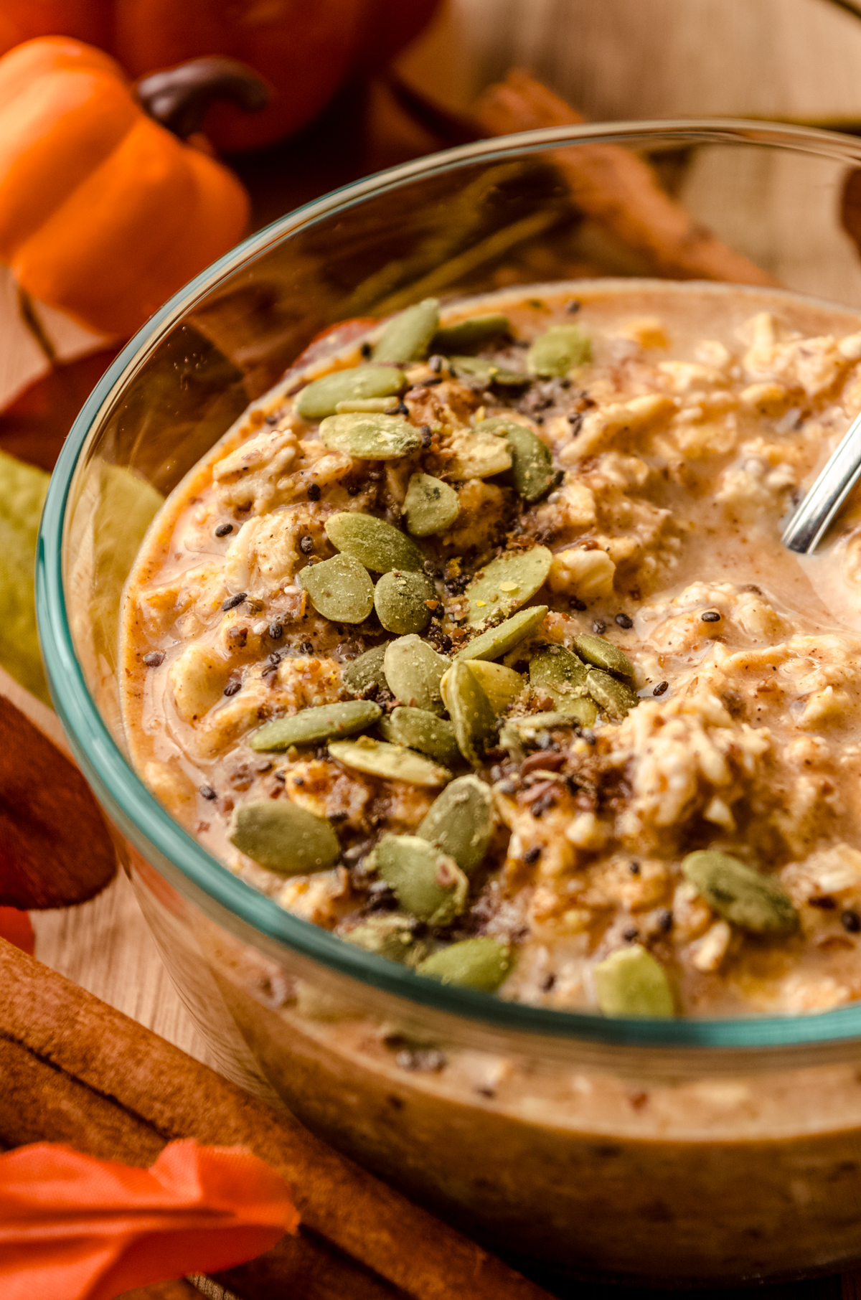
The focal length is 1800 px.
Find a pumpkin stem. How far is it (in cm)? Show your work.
Location: (199, 92)
Opposite edges: (139, 102), (263, 81)
Apparent size = sqrt((263 - 139)**2 + (102 - 81)**2) = 126 px
Physical size ~ 1.6 cm
Distance from the camera = focal length * physical size / apparent size = 1800 * 1.6 / 126 = 22.9 cm
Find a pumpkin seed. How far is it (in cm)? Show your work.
Location: (315, 724)
Opposite edges: (249, 742), (380, 709)
Apparent size = sqrt((380 - 249)**2 + (742 - 709)**2) = 135 px
Physical size ~ 1.3 cm
Distance from the camera = focal length * physical size / apparent size = 1800 * 1.3 / 135 = 17.3 cm
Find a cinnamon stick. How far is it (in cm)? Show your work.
Location: (615, 189)
Opposite edges: (488, 87), (774, 283)
Apparent size = sqrt((774 - 488)**2 + (283 - 87)**2) = 347 px
Physical size ~ 4.5 cm
Distance from the camera = focal length * physical size / apparent size = 1800 * 4.5 / 347 = 23.3 cm
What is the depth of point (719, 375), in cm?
19.9
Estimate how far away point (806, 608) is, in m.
0.19
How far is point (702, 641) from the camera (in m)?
0.18
